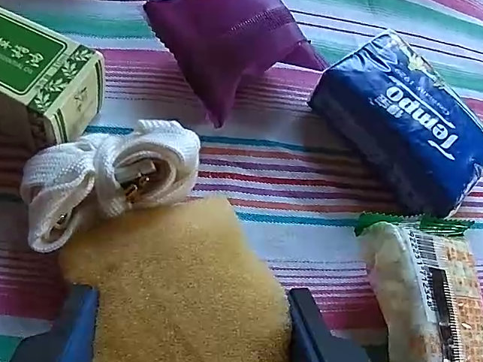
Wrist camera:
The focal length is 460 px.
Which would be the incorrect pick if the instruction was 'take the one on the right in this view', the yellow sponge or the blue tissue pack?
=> the yellow sponge
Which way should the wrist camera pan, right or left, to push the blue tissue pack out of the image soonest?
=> left
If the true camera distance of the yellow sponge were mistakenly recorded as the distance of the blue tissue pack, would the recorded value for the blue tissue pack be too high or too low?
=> too low
